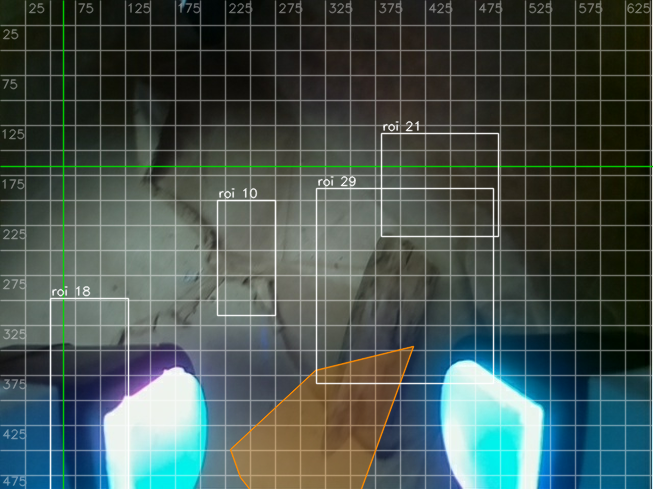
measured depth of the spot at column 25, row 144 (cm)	10.6
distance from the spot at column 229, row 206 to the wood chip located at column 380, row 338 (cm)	6.4
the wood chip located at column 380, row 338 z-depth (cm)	10.4
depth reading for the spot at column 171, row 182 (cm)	11.1
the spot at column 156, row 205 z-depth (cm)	11.2
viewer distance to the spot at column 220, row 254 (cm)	11.1
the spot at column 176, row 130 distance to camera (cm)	11.1
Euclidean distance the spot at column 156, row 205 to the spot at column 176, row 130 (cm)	2.6
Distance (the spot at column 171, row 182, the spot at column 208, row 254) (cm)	2.7
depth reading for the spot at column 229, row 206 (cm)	11.2
